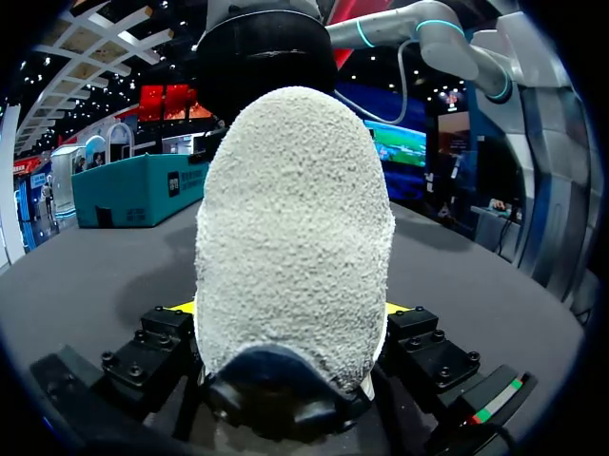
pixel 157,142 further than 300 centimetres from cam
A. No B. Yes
B
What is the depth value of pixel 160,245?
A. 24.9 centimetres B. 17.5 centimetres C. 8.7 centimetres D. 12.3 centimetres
A
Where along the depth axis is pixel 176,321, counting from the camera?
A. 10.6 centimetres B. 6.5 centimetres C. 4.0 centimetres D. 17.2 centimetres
B
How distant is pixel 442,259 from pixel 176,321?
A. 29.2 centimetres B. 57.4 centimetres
A
